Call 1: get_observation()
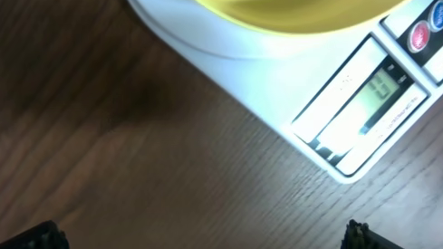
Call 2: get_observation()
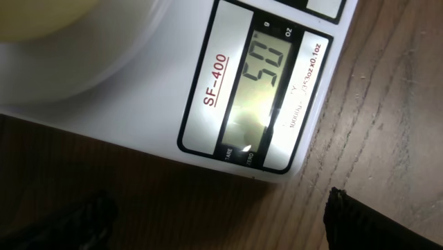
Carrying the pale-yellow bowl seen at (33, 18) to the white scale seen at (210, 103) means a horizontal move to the right in the frame.
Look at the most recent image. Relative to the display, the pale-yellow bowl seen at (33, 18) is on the left in the image.
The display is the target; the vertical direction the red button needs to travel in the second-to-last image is down.
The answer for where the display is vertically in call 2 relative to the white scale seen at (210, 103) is up.
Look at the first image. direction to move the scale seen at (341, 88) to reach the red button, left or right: right
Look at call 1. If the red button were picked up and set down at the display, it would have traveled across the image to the left.
